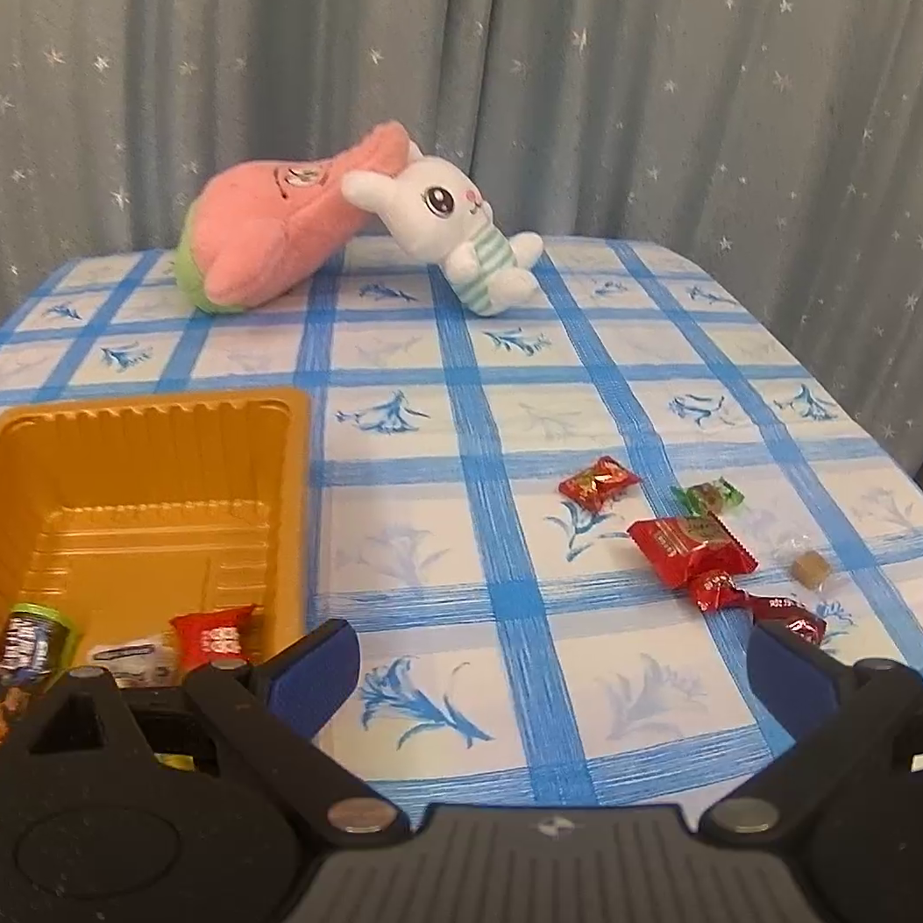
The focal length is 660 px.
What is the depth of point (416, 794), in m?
0.255
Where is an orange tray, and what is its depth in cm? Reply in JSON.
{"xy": [135, 513], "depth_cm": 34.8}
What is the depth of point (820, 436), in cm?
51.2
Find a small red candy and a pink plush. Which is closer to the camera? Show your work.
Small red candy: at (607, 478), depth ~ 41.6 cm
Pink plush: at (266, 220), depth ~ 49.3 cm
Comparison: 41.6 < 49.3
Answer: small red candy
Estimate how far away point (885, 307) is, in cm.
107.6
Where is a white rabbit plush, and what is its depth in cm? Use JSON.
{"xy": [432, 209], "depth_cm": 50.9}
